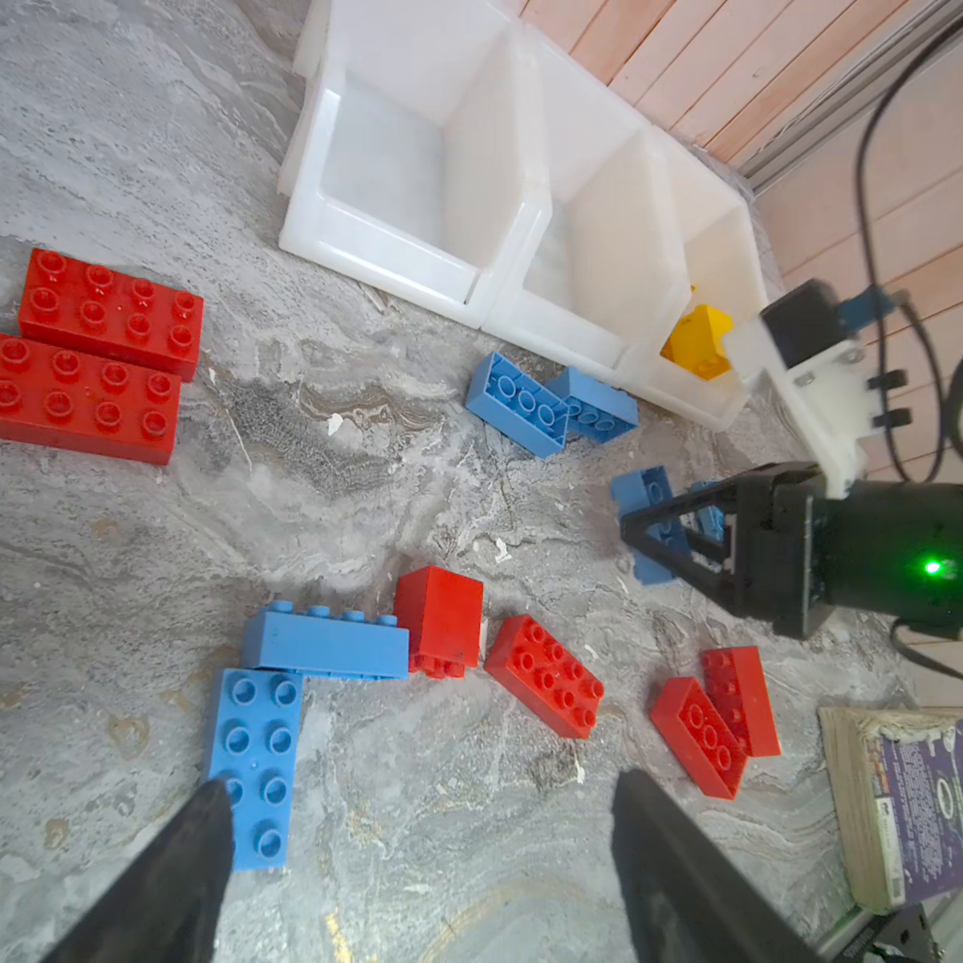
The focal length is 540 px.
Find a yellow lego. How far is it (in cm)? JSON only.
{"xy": [692, 346], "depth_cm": 39.8}
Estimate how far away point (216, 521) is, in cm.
23.8
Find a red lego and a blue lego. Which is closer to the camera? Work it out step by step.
Red lego: pixel (67, 399), depth ≈ 20.0 cm
Blue lego: pixel (511, 399), depth ≈ 33.0 cm
Depths: 20.0 < 33.0
Closer: red lego
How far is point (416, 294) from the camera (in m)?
0.297
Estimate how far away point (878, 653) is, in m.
0.534
